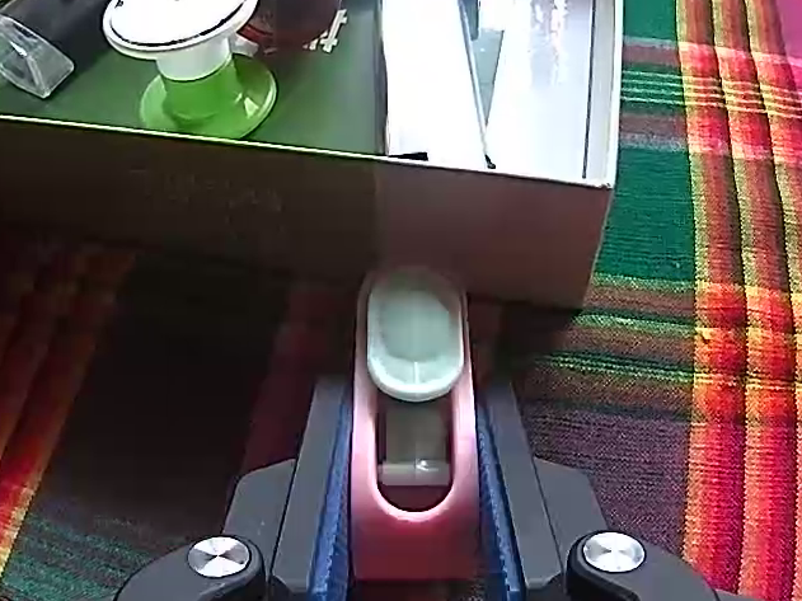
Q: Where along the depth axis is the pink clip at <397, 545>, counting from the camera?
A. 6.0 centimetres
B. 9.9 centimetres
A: B
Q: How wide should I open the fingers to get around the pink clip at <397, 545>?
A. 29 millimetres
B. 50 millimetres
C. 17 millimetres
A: C
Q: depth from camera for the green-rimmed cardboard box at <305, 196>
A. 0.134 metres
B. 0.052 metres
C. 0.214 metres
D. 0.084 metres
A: A
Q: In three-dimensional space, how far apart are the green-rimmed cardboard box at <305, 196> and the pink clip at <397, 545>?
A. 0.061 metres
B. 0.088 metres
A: A
